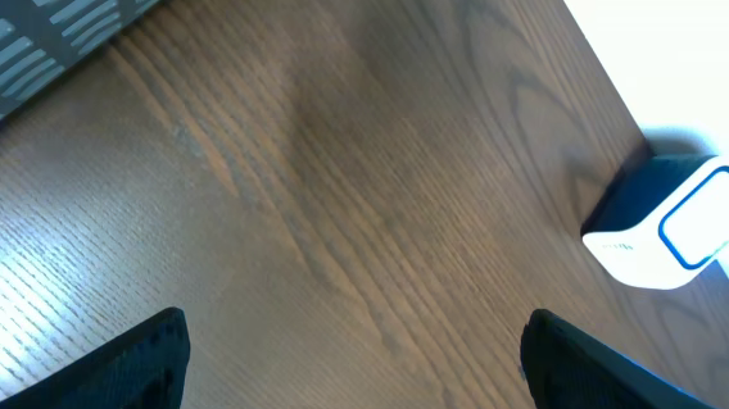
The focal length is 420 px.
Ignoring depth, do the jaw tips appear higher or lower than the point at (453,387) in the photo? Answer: higher
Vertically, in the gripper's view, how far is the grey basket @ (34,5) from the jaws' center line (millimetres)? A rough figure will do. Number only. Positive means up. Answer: 66
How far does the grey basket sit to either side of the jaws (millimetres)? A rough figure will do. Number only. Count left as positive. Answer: 99
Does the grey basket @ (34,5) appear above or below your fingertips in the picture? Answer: above
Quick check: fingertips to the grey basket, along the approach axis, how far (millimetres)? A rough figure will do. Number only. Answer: 71
